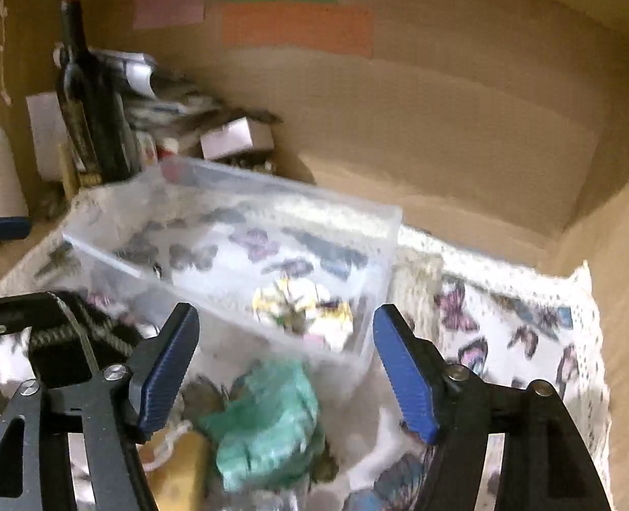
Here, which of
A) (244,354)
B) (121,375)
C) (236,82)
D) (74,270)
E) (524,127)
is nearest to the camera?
(121,375)

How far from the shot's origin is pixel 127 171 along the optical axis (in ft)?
1.161

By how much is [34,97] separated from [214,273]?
15.23 inches

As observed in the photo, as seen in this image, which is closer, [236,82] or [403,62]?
[403,62]

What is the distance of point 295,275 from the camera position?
11.92 inches

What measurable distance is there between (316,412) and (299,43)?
38.5cm

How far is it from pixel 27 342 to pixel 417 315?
29.9 cm

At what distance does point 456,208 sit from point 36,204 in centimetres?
62.2

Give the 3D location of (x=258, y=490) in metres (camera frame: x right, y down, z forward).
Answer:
(-0.030, 0.148, 0.154)

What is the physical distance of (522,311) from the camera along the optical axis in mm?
280

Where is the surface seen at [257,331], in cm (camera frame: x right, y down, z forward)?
(-3.1, 4.3, 17.0)

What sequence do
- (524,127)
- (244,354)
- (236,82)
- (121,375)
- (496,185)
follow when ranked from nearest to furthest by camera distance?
1. (121,375)
2. (244,354)
3. (524,127)
4. (496,185)
5. (236,82)

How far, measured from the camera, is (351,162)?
402 mm

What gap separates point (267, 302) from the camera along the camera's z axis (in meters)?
0.254

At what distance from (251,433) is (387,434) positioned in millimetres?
99

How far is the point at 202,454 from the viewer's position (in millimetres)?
147

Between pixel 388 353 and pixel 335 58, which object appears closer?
pixel 388 353

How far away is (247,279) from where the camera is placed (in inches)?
11.57

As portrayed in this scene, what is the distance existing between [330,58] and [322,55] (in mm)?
11

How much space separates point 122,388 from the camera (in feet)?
0.211

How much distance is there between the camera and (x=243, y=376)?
217 millimetres

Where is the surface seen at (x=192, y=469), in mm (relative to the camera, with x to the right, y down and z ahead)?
(-63, 120, 134)

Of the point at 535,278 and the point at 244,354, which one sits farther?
the point at 535,278
